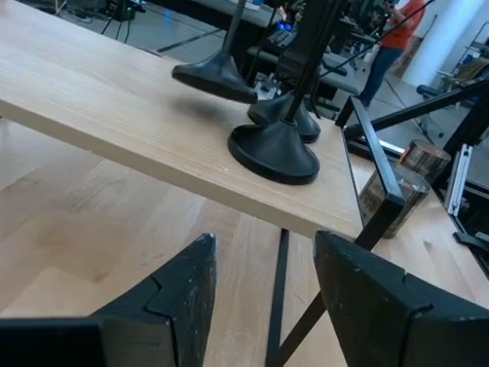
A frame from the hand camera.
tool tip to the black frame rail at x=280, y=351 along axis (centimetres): 10
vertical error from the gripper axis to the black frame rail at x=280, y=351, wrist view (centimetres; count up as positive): -15
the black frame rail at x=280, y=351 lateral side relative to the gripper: right
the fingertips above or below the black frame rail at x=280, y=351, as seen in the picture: above
